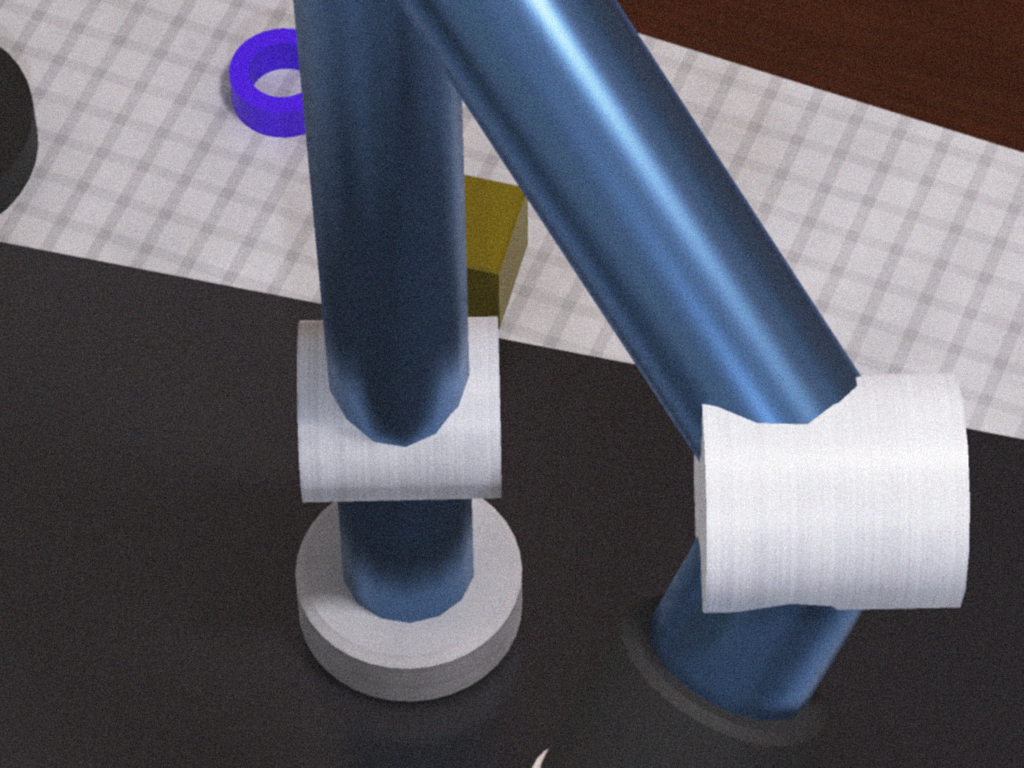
Is the point at [819, 744] less than 3 meters out from the lens?
Answer: yep
Which is the far one, the point at [663, 163] or the point at [306, 547]?
Answer: point at [306, 547]
From this vantage point, how far off is the point at [305, 601]? Answer in m. Just the number.
Answer: 1.74
